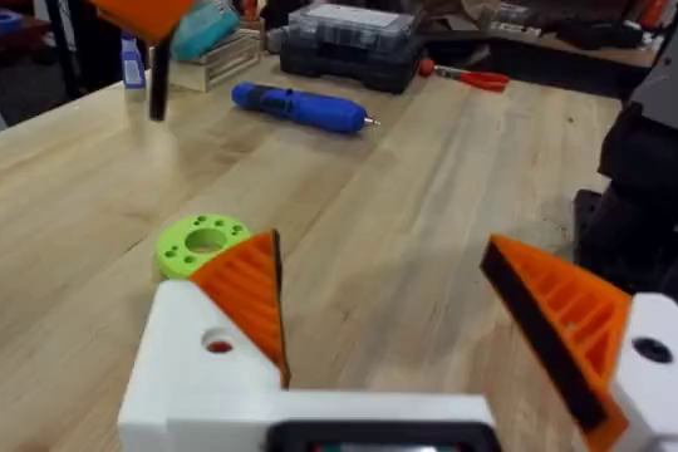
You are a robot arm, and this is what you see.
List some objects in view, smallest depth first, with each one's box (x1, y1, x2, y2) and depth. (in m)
lime green ring: [156, 215, 251, 279]; 0.429 m
blue electric screwdriver: [232, 83, 378, 133]; 0.633 m
small blue bottle: [121, 31, 146, 102]; 0.748 m
teal plastic object: [171, 0, 239, 60]; 0.762 m
black plastic case: [280, 36, 424, 94]; 0.764 m
red-handled pliers: [419, 58, 510, 93]; 0.835 m
wooden crate: [170, 29, 261, 92]; 0.837 m

